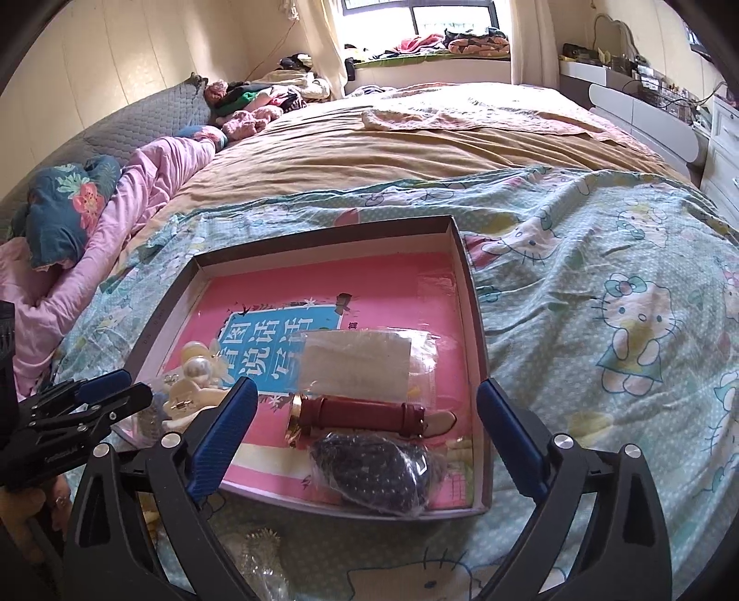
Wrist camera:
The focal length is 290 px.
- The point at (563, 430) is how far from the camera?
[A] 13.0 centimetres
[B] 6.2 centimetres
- [A] 13.0 centimetres
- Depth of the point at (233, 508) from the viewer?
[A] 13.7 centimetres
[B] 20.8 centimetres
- [A] 13.7 centimetres
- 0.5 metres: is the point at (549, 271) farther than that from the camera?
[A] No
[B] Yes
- [A] No
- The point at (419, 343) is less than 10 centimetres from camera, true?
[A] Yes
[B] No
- [B] No
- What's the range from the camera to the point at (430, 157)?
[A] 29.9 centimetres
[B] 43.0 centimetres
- [B] 43.0 centimetres
